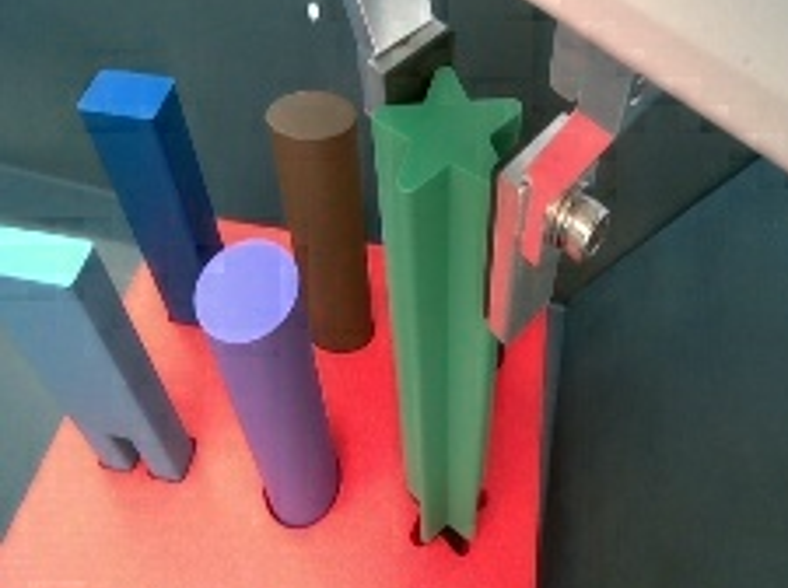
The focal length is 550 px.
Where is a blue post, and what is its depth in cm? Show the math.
Location: (134, 120)
Opposite edges: (125, 207), (202, 174)
Size in pixels = √((202 − 125)² + (207 − 174)²) = 84 px
Actual size ≈ 3.4 cm
Depth = focal length × actual size / size in pixels = 550 × 3.4 / 84 = 22.3 cm
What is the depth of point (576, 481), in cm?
28.7
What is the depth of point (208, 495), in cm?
24.6
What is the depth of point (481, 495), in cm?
24.7
